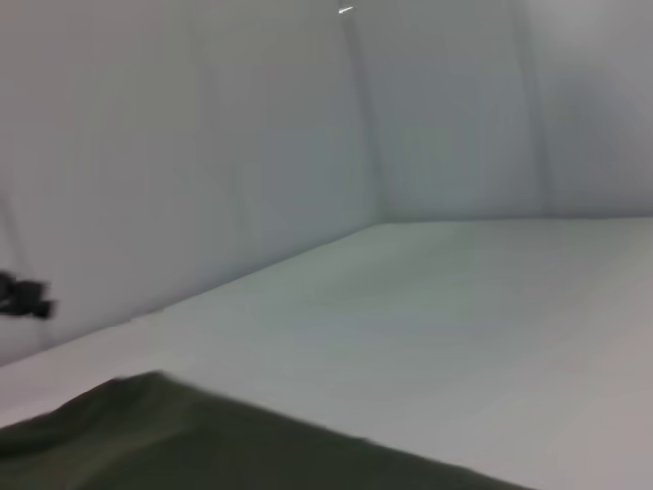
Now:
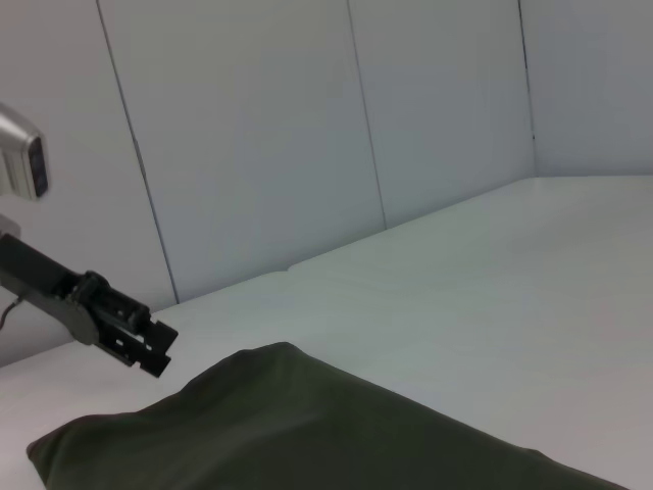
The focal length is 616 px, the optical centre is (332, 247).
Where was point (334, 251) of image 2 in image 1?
[204, 290]
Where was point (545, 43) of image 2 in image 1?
[390, 106]
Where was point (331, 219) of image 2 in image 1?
[201, 260]
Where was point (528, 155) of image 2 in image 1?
[379, 202]
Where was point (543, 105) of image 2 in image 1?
[390, 159]
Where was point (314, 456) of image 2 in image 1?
[183, 459]
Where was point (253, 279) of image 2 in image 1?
[124, 317]
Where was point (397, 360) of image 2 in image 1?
[258, 379]
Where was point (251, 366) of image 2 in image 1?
[125, 392]
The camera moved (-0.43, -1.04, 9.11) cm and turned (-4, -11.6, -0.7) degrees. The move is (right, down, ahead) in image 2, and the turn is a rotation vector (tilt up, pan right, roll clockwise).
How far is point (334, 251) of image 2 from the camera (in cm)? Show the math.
Same point in image 1: (204, 290)
Lens distortion: small
Without the rotation = (204, 290) rotated by (4, 11.6, 0.7) degrees = (330, 246)
Parallax in y = 246 − 251 = -5 px, too small to triangulate
Depth by eye ≈ 97.8 cm
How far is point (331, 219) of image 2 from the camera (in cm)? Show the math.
Same point in image 1: (201, 260)
Lens distortion: small
Without the rotation = (201, 260) rotated by (4, 11.6, 0.7) degrees = (328, 216)
Parallax in x = 328 − 331 = -3 px, too small to triangulate
Depth by eye ≈ 100.4 cm
